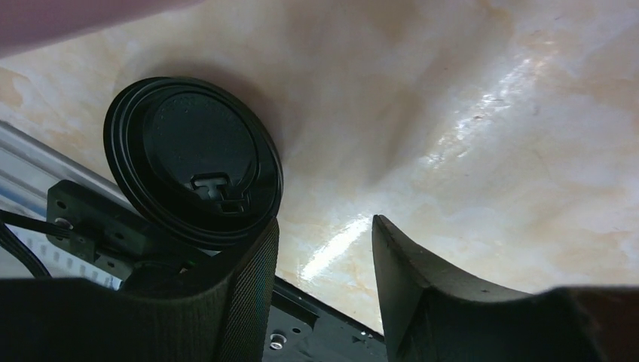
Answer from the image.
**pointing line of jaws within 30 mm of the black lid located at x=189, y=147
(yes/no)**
no

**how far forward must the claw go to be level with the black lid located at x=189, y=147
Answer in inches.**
1.5 in

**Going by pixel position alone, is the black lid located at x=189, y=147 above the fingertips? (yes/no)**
yes

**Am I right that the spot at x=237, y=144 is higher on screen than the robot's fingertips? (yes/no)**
yes

